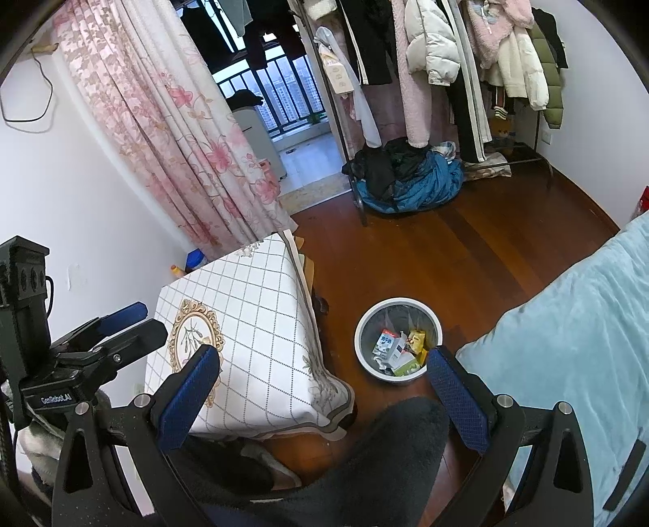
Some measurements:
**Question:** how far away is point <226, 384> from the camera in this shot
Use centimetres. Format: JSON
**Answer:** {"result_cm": 53.8}

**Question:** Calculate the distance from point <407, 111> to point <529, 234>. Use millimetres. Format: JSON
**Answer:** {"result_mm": 865}

